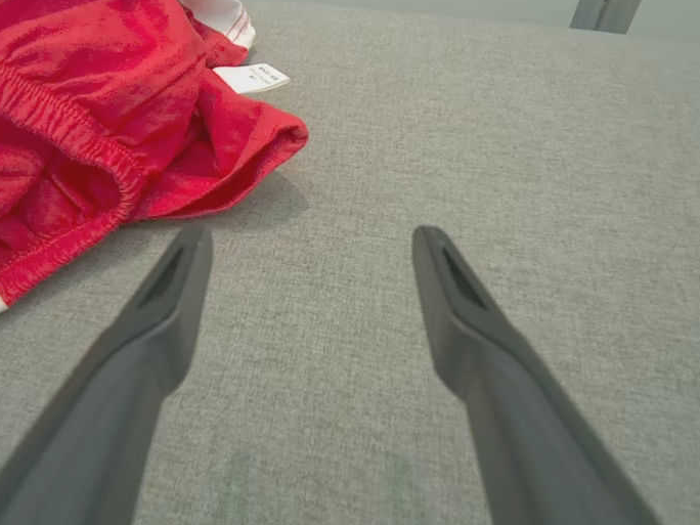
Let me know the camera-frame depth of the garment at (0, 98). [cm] 15.6 centimeters
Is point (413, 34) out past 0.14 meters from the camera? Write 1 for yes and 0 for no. 1
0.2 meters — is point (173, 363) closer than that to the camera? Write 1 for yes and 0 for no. 1
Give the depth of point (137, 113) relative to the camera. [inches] 7.3 inches
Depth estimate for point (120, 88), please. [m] 0.176 meters
